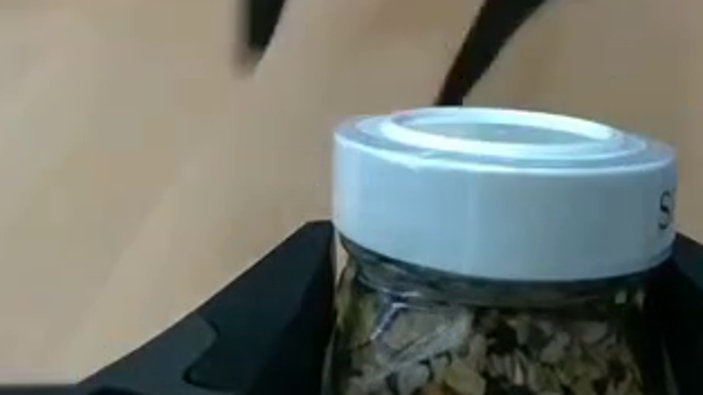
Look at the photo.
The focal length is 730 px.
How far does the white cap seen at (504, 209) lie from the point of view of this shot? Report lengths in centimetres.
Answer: 7.4cm
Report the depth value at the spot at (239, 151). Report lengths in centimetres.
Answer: 31.4cm
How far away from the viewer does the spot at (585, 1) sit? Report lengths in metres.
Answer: 0.401m
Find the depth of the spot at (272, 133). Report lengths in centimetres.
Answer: 32.2cm
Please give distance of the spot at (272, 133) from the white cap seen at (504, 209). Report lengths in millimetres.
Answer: 255mm
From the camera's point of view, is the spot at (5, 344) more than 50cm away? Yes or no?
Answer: No
